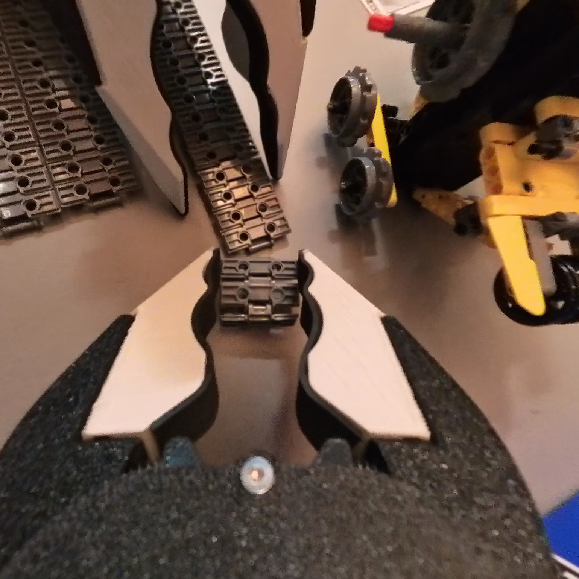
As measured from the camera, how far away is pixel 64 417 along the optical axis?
0.06 m

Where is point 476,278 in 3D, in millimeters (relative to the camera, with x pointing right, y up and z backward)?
(121, 8, -210)

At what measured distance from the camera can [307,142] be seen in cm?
19.0

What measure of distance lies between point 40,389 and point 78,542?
118 mm

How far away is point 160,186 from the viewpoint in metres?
0.14

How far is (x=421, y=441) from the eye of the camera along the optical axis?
65mm

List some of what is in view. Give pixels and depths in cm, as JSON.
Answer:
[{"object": "short track segment", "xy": [259, 290], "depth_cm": 14.6}, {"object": "yellow brick vehicle", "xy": [512, 140], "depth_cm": 13.2}, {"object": "double track panel", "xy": [16, 116], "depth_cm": 13.6}]

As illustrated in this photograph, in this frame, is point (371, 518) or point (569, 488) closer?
point (371, 518)

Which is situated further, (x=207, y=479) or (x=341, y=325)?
(x=341, y=325)

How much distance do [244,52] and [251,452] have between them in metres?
0.20

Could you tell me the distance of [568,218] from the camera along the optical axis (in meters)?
0.12

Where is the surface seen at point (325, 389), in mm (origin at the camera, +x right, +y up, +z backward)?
(8, -24, -73)

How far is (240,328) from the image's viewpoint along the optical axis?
6.26 inches

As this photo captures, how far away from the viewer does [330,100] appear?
0.597ft

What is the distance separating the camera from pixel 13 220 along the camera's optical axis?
131 millimetres

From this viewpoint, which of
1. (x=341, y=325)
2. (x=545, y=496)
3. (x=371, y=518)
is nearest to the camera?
(x=371, y=518)

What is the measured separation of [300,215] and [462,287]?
11.5 centimetres

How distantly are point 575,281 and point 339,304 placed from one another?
9.6cm
